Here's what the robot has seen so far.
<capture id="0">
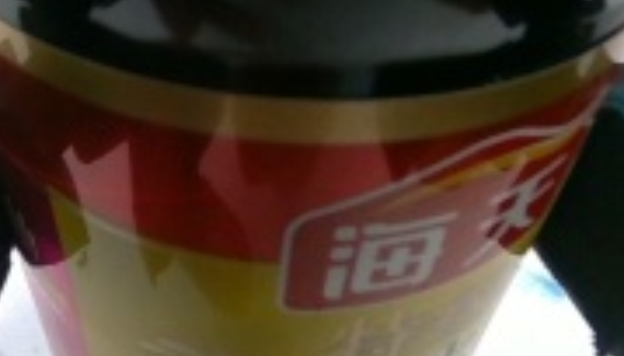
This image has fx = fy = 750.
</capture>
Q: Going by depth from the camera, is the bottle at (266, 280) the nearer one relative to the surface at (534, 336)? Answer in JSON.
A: {"answer": true}
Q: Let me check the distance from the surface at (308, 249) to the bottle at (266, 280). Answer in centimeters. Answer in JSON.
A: {"answer_cm": 0.5}
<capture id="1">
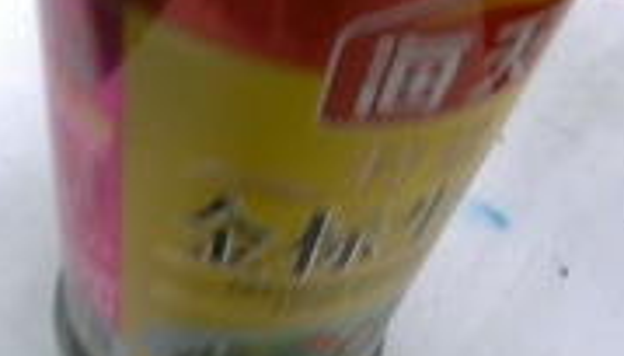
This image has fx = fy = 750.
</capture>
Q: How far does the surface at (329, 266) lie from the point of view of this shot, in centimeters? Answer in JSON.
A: {"answer_cm": 9.6}
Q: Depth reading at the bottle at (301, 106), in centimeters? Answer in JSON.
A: {"answer_cm": 7.6}
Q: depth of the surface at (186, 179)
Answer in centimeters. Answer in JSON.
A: {"answer_cm": 8.4}
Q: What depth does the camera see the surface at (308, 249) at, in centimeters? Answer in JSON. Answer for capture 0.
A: {"answer_cm": 6.4}
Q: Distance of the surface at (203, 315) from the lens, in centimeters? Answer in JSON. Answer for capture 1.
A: {"answer_cm": 10.1}
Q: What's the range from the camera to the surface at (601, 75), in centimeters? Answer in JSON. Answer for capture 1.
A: {"answer_cm": 26.0}
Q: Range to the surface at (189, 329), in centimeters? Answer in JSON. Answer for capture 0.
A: {"answer_cm": 7.2}
